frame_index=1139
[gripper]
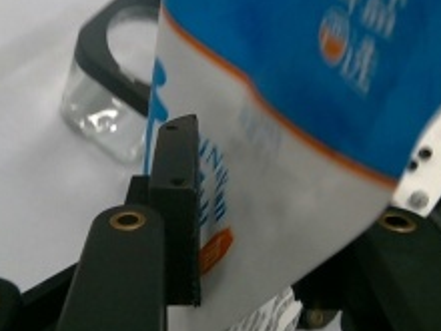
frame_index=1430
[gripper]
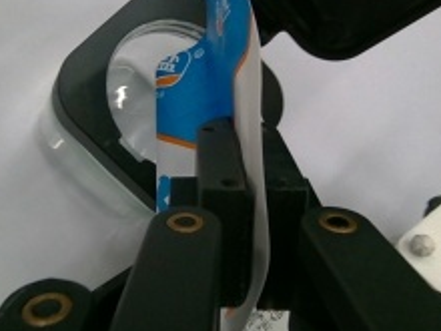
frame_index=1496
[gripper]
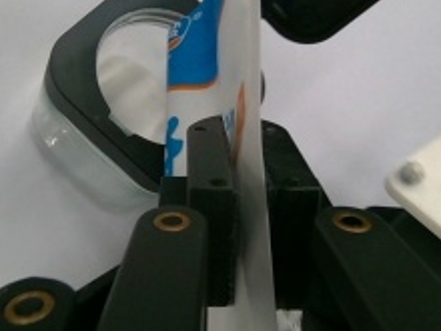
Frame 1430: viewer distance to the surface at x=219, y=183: 84 mm
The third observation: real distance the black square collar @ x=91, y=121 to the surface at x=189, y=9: 67 mm
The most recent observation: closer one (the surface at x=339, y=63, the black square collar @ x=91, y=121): the black square collar @ x=91, y=121
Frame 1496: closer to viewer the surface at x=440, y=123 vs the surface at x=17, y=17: the surface at x=17, y=17
